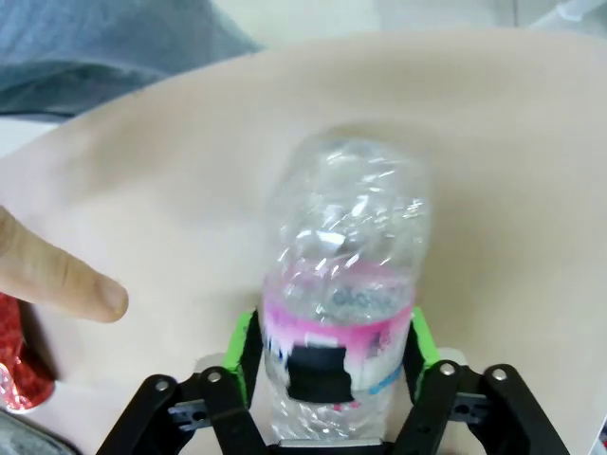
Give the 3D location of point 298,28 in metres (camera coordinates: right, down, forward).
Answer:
(-0.010, -0.636, 0.934)

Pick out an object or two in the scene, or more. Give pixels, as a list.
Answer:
- clear plastic bottle (346, 246)

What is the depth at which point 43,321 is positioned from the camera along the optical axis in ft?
0.645

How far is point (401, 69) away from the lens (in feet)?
0.414

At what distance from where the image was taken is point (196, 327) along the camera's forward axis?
0.171 m

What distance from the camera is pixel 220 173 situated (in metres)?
0.149

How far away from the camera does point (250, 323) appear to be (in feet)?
0.423

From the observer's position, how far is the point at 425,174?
13.5cm

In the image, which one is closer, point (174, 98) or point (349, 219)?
point (349, 219)

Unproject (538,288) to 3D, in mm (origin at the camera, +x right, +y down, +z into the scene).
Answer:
(112, 25, 137)

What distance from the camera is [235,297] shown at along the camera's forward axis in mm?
162

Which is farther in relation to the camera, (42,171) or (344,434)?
(42,171)

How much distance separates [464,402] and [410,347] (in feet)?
0.108

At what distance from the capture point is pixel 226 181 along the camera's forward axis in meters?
0.149

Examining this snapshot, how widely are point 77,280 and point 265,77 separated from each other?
106 millimetres

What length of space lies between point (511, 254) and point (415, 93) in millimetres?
82

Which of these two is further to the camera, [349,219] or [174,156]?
[174,156]

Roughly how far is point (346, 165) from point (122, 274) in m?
0.133
